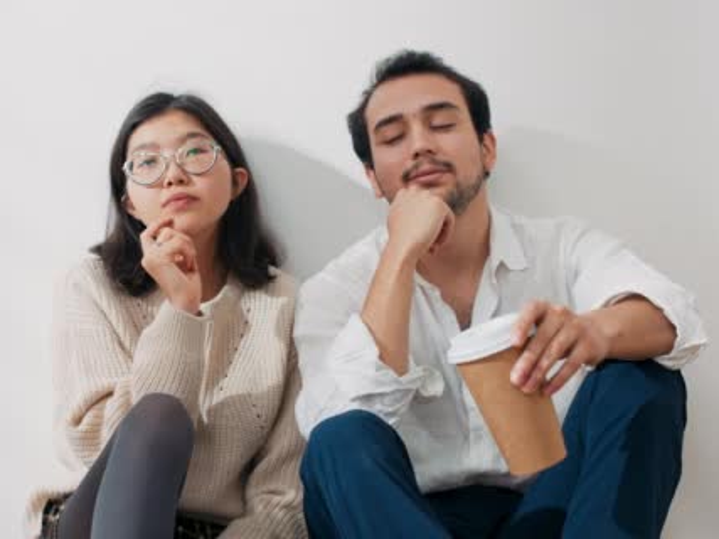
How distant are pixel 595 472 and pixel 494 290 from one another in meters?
0.48

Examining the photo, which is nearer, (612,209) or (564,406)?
(564,406)

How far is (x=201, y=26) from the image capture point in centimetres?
180

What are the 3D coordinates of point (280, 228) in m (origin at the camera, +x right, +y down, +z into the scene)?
(-0.15, -0.08, 1.77)

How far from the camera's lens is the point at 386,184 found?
5.01 ft

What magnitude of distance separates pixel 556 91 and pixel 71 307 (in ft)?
3.25

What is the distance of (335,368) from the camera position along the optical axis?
49.2 inches

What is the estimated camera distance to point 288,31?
1803 mm

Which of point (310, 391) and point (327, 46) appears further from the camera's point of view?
point (327, 46)

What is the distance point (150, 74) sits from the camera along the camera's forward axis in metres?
1.78

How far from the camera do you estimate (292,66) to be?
5.90 feet

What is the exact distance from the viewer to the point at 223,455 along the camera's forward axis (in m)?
1.43

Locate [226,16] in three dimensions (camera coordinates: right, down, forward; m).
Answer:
(-0.26, -0.49, 1.80)

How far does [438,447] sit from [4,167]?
988 millimetres

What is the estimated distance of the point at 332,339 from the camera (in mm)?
1416

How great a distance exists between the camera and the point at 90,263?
1557mm

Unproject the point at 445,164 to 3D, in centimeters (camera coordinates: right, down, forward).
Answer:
(14, -17, 149)

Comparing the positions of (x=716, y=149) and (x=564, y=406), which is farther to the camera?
(x=716, y=149)

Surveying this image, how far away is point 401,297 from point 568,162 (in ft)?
2.19

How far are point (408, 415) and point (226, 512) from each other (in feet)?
1.04

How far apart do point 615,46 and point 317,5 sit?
22.9 inches
